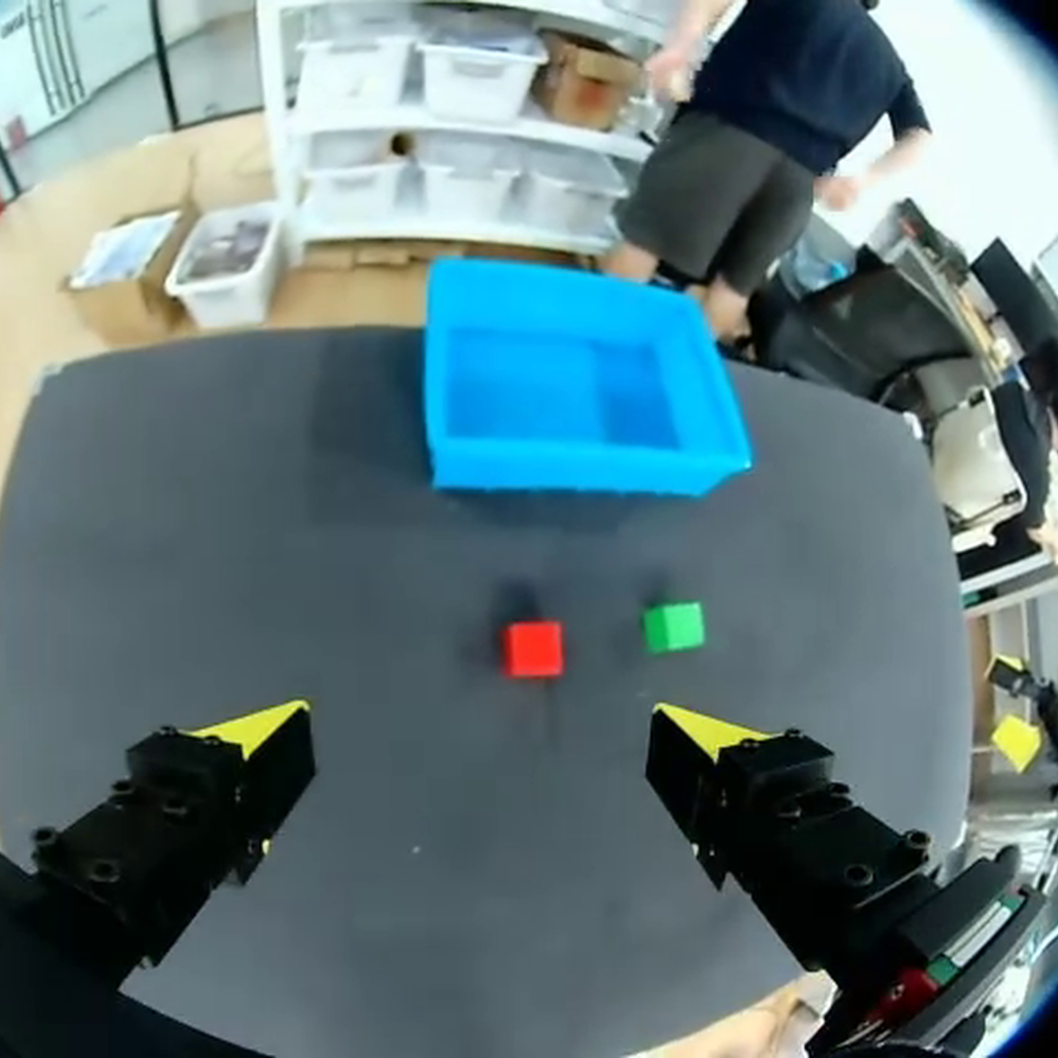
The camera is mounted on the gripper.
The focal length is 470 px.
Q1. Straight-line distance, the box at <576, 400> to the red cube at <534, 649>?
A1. 20.7 cm

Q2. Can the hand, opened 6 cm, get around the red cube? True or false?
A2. true

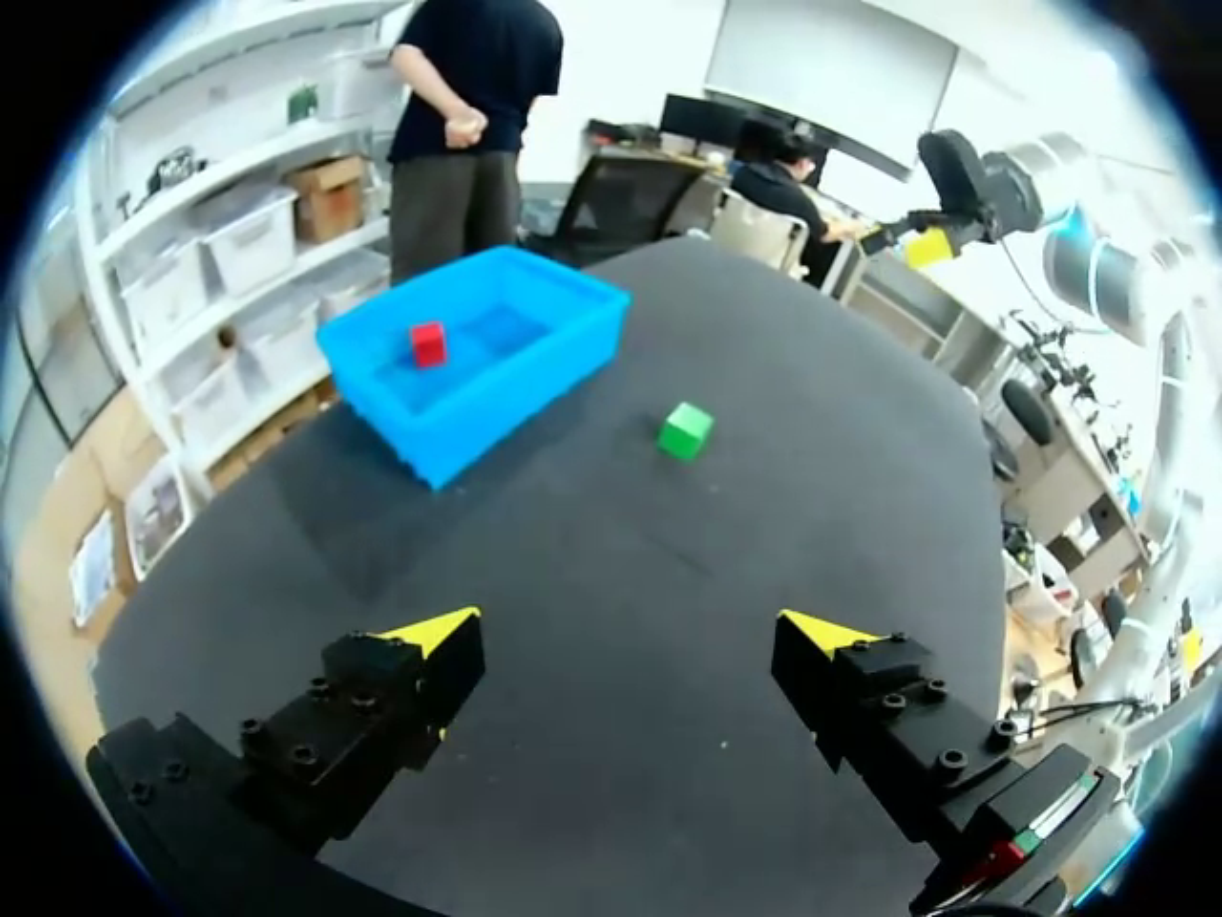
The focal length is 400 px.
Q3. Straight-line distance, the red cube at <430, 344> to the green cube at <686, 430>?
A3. 23.3 cm

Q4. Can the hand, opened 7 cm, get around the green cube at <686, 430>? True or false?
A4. true

